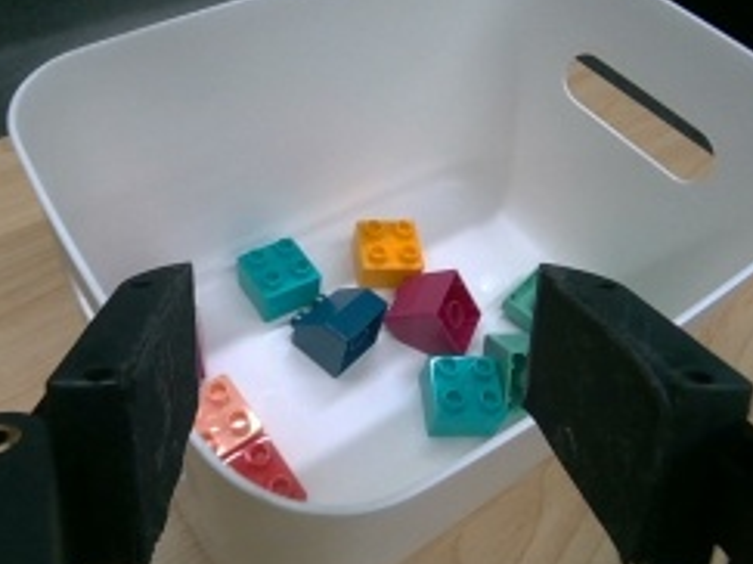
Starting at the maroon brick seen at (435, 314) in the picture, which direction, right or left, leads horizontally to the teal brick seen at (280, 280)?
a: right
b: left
b
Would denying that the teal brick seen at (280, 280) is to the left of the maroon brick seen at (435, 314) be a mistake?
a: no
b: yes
b
